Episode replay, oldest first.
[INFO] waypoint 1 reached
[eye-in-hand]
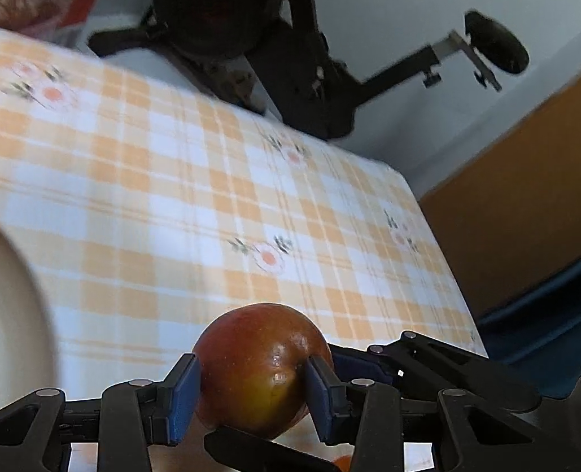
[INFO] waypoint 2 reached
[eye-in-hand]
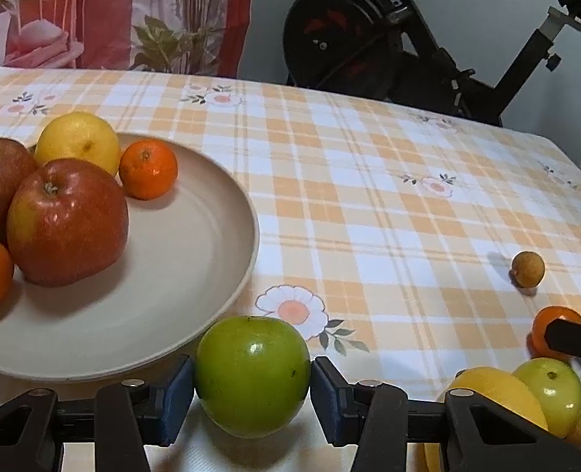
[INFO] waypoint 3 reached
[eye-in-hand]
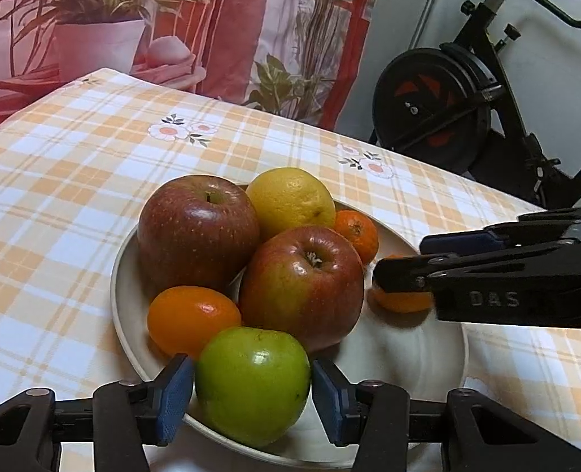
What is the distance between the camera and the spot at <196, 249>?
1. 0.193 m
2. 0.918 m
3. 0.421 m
1.
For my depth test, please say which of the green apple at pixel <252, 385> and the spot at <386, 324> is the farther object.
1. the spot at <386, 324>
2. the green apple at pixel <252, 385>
1.
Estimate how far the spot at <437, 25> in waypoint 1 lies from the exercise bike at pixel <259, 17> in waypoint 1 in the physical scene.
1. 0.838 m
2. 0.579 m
2.
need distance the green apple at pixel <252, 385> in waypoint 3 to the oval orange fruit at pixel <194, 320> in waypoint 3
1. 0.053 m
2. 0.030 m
1.
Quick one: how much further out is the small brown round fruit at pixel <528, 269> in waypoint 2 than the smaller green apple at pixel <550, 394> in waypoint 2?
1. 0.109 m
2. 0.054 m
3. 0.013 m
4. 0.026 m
1.
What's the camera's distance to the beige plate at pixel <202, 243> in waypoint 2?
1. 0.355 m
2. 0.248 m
2.
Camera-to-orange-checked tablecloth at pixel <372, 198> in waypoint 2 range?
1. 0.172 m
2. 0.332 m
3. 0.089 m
2.
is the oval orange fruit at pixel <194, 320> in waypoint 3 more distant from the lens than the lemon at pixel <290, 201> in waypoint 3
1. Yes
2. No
2.
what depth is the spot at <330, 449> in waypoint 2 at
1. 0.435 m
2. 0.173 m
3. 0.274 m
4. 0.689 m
2.
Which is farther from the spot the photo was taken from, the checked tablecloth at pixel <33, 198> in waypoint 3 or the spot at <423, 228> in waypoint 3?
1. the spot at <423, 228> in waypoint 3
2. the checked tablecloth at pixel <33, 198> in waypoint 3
1.
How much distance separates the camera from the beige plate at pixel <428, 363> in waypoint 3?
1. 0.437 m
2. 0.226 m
2.
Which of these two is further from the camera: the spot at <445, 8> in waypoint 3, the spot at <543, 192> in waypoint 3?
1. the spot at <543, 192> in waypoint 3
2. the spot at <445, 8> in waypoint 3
2.
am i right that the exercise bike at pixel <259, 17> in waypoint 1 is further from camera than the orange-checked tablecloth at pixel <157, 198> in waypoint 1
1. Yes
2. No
1.
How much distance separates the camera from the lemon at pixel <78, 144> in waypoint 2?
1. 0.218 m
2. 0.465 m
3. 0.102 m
1.
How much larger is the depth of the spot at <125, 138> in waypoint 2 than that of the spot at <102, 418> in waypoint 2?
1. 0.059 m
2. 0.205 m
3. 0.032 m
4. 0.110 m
2.
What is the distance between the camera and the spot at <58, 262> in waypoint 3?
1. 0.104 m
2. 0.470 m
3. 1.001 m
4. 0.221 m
4.
